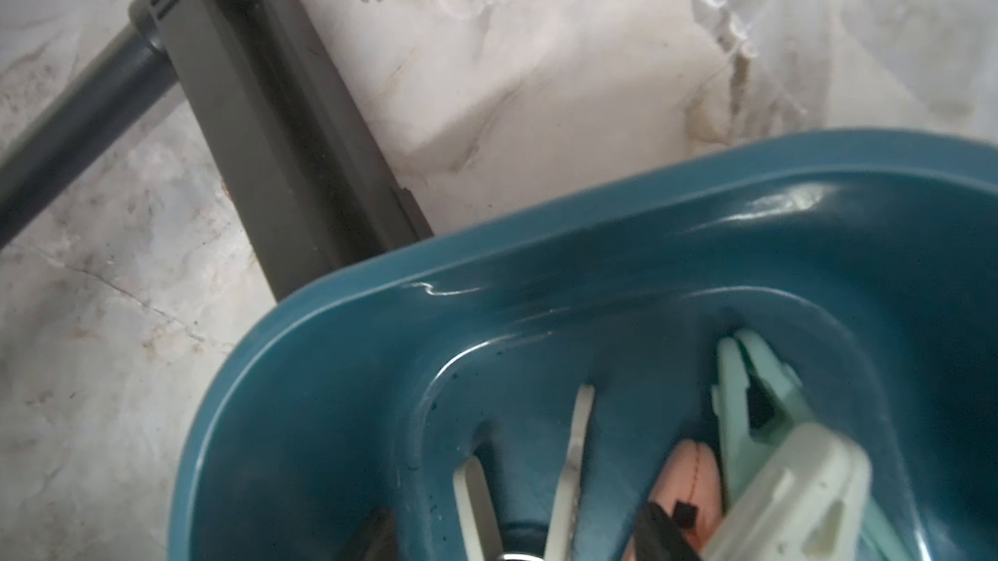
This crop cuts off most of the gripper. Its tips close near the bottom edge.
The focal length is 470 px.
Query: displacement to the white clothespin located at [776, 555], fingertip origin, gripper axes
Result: Travel 2.0in right, 0.1in down and 0.1in back.
